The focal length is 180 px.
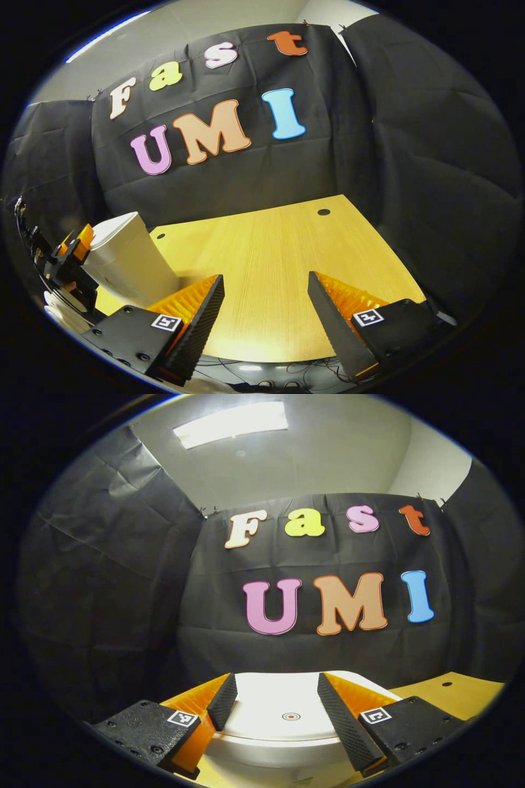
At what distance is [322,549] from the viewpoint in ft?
2.69

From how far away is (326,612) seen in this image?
0.73 meters

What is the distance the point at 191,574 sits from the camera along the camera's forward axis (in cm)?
104.8

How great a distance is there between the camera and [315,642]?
716mm

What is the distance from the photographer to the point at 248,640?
0.83m

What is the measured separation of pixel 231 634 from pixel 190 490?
2.10m

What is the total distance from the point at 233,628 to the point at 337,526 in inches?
32.83

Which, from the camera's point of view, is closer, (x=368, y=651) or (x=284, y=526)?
(x=368, y=651)

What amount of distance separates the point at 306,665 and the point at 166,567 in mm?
905

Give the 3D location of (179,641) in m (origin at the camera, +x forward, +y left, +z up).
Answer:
(0.967, 0.529, -0.359)

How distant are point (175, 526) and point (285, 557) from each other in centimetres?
66.5

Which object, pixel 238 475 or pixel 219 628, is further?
pixel 238 475

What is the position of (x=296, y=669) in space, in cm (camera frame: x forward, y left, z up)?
(71.5, -15.2, -40.9)

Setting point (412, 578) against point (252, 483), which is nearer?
point (412, 578)

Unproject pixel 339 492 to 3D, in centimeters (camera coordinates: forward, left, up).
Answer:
(178.5, -98.9, 150.0)

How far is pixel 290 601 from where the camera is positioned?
802 millimetres

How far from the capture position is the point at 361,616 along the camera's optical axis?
2.215 feet

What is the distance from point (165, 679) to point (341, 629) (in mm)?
993

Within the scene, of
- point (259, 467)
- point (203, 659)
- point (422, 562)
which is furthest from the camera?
point (259, 467)

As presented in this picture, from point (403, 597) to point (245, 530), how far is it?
0.98 meters

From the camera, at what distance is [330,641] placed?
697mm

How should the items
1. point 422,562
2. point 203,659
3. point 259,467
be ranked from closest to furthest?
1. point 422,562
2. point 203,659
3. point 259,467

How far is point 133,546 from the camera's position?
58.7cm
